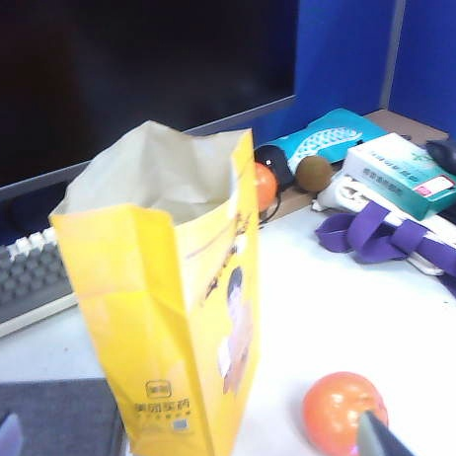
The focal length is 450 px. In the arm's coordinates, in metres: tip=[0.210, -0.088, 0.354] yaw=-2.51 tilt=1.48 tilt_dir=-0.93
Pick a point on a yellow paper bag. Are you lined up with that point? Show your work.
Yellow paper bag: at (156, 224)
Where the gripper would land if it went straight down: below the image
Error right in the image ≈ -0.041 m
Error up in the image ≈ 0.165 m
Image right, in the arm's axes = (cos(yaw), sin(yaw)) = (cos(-2.51), sin(-2.51)) = (-0.807, -0.590)
Image up, in the arm's axes = (-sin(yaw), cos(yaw)) = (0.590, -0.807)
Move = error right × image right + error up × image up = -0.041 × (-0.807, -0.590) + 0.165 × (0.590, -0.807) = (0.130, -0.109) m
Target = tip + move = (0.210, -0.088) + (0.130, -0.109) = (0.340, -0.197) m
Distance to move = √(0.130² + (-0.109)²) = 0.170 m
Lined up (within 0.02 m)? 0.170 ≥ 0.02, so no
